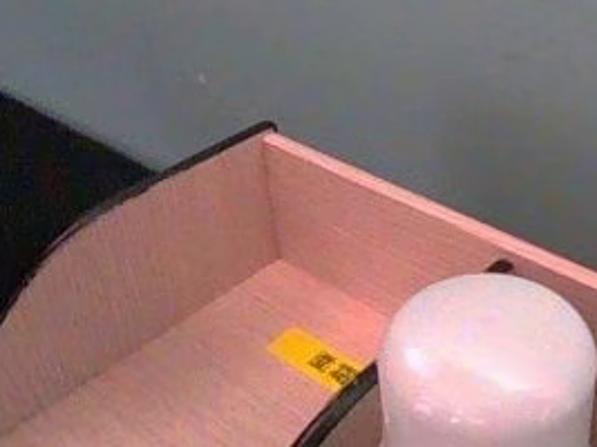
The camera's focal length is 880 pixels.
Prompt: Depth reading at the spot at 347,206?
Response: 29.6 centimetres, roughly.

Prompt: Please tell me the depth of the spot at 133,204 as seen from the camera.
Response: 28.8 centimetres.

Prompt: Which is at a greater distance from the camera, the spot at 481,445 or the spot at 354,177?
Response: The more distant is the spot at 354,177.

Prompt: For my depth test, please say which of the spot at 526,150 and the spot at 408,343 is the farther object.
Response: My answer is the spot at 526,150.

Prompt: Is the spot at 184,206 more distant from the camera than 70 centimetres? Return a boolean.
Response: False

